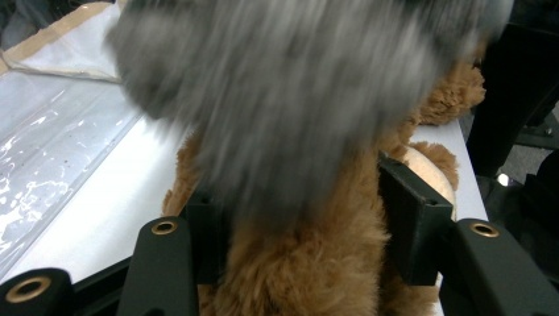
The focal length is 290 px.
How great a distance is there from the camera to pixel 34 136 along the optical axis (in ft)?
0.86

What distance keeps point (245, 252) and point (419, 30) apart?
0.07 metres

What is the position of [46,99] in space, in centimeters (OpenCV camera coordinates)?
(-24.5, -6.2, 29.8)

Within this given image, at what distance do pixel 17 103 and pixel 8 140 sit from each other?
0.192ft

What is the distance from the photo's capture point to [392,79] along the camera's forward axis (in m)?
0.07

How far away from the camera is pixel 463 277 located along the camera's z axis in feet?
0.21

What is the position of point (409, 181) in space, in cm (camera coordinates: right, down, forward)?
(3.8, 0.7, 8.4)

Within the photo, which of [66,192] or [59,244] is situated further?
[66,192]

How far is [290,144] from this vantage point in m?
0.07

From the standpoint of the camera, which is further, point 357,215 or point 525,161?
point 525,161

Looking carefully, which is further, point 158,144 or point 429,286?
point 158,144

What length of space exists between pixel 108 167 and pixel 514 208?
1.358ft

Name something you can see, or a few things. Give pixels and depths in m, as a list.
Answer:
- brown plush (310,262): 0.071 m

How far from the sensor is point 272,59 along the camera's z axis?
0.254ft

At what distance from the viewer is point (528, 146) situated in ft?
3.70

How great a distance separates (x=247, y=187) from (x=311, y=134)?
21mm

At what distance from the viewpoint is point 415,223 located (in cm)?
7.4

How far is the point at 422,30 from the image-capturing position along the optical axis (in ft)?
0.25
